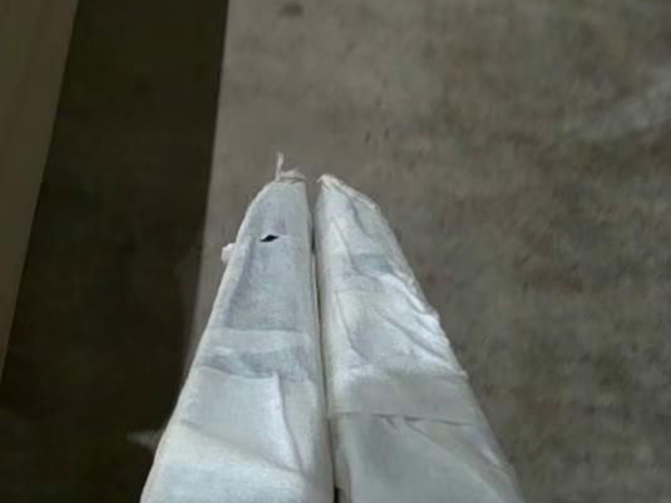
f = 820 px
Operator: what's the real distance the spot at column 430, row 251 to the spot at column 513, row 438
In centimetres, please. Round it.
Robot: It comes to 18 centimetres.
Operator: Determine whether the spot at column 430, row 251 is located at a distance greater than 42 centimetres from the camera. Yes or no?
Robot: Yes
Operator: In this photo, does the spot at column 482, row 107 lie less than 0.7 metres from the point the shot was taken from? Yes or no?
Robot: No
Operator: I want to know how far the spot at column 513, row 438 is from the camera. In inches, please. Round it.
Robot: 29 inches.
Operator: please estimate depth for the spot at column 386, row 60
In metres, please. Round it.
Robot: Its depth is about 0.87 metres.
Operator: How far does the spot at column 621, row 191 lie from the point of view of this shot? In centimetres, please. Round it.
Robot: Depth: 87 centimetres.
